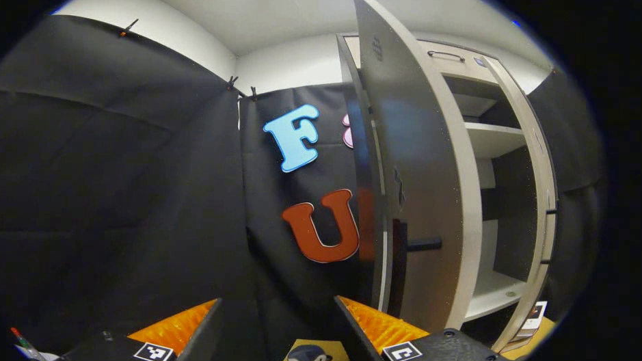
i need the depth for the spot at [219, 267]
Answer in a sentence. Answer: It's about 25.7 inches away.
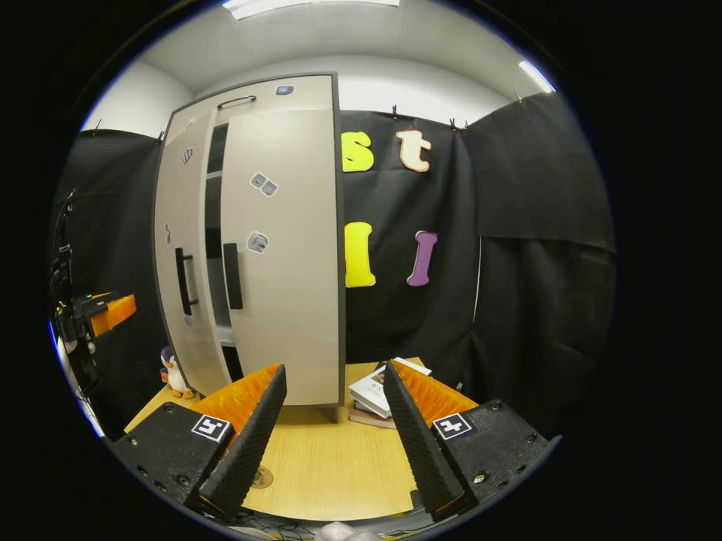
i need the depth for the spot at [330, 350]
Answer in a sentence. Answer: It's about 18.7 inches away.
